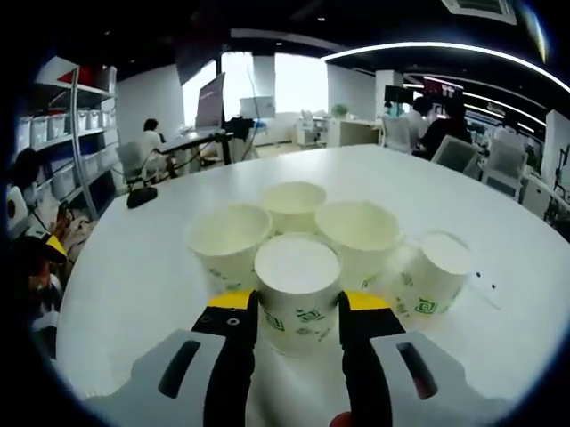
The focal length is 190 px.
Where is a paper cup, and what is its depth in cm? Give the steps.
Pixel: (291, 202)
Endpoints: (265, 208), (317, 206)
Span in pixels = √((317 - 265)² + (208 - 206)²) = 52 px
Physical span ≈ 5.0 cm
Distance from the camera = focal length · physical span / span in pixels = 190 · 5.0 / 52 = 18.3 cm
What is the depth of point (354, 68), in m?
4.676
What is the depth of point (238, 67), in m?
3.477
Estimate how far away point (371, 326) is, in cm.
6.7
